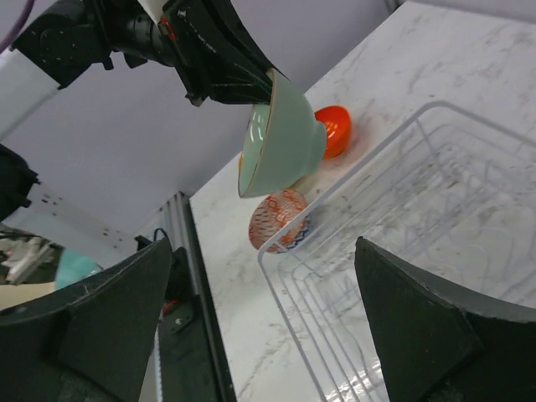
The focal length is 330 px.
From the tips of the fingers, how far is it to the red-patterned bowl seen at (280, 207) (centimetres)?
44.5 centimetres from the fingertips.

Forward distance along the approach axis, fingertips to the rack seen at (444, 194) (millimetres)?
The rack seen at (444, 194) is 216 millimetres ahead.

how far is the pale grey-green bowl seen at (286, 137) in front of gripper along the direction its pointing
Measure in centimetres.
The pale grey-green bowl seen at (286, 137) is 12.5 centimetres ahead.

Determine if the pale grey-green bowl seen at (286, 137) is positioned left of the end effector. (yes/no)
no

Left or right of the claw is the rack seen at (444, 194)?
It's right for the rack seen at (444, 194).

